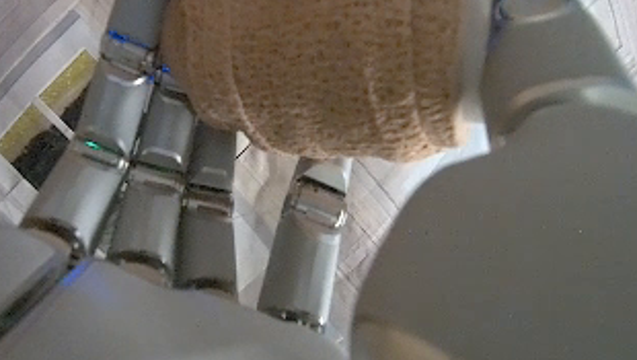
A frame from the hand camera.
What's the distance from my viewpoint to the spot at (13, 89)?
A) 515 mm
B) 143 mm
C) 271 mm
A
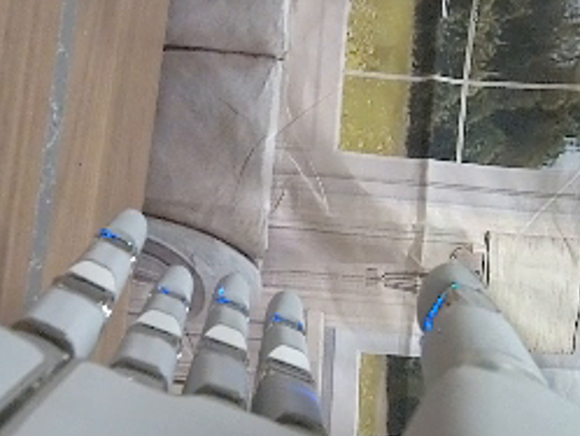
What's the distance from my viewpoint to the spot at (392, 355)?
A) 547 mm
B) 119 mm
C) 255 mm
A
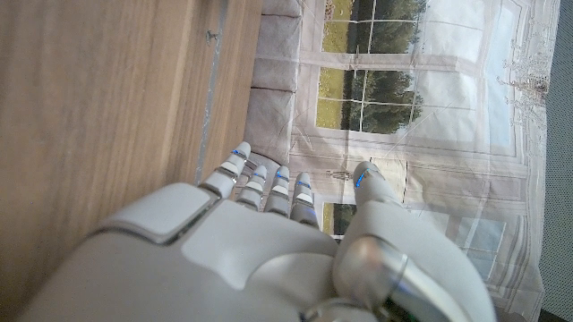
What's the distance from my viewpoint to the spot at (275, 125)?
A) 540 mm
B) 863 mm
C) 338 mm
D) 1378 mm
A
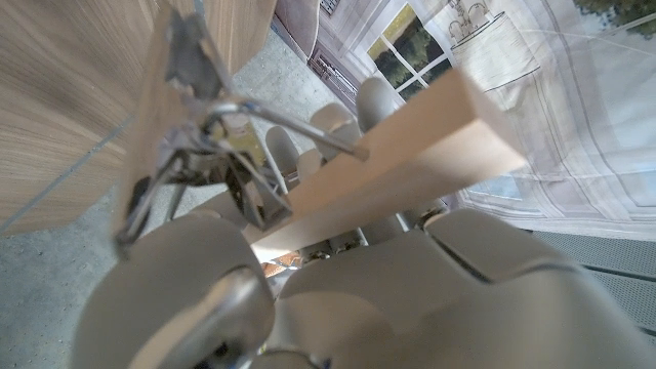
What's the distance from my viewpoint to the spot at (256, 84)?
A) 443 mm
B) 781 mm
B
